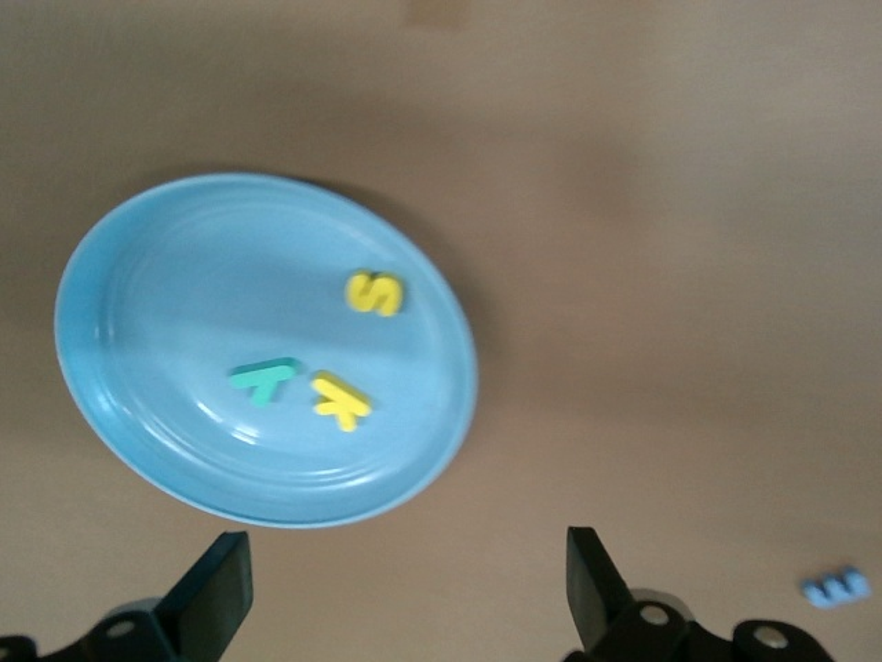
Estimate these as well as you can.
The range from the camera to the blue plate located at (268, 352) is 274 mm.
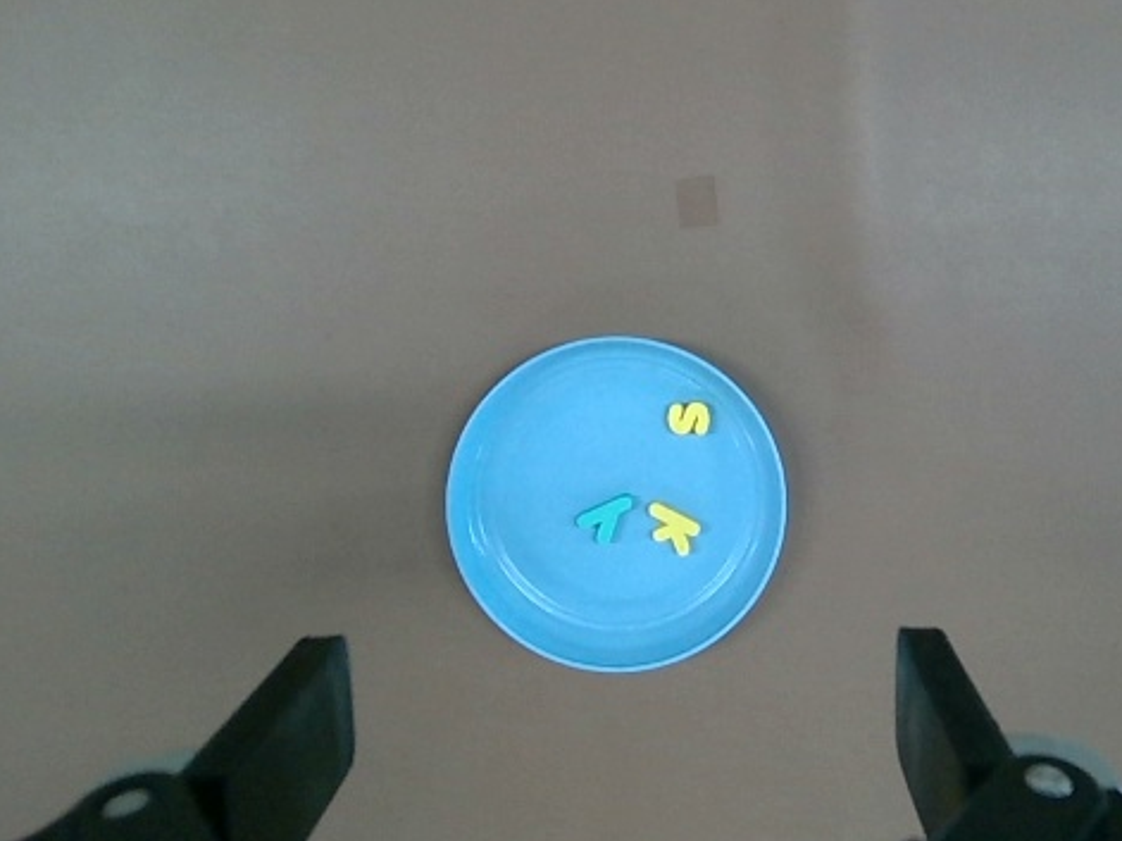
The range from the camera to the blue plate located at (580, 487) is 556 mm.
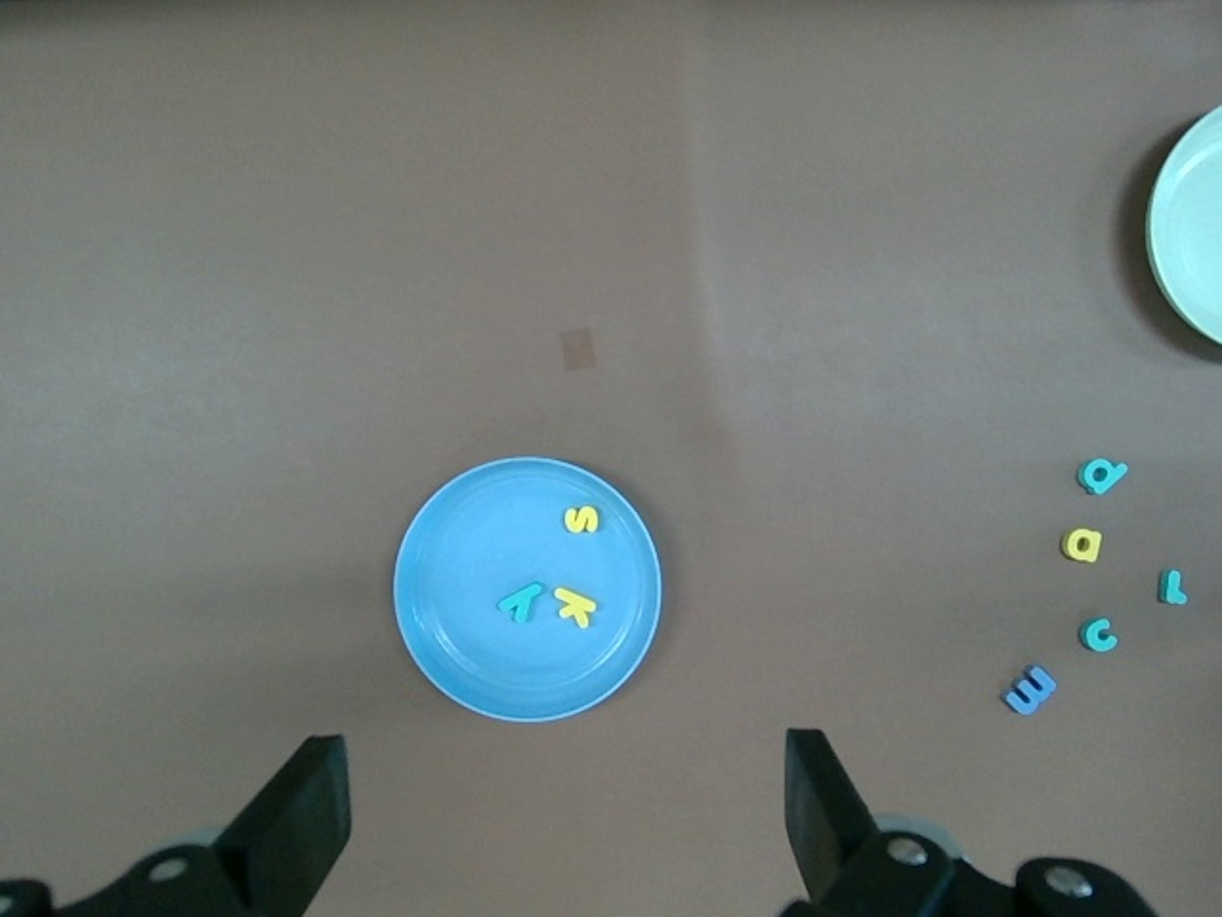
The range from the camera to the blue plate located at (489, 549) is 565 mm.
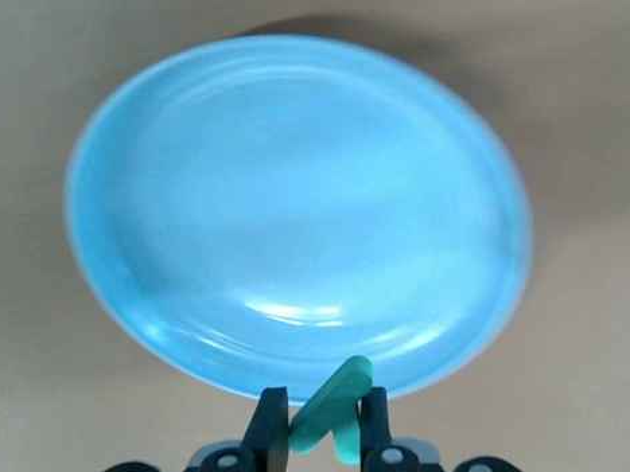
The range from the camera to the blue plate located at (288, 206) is 238 mm.
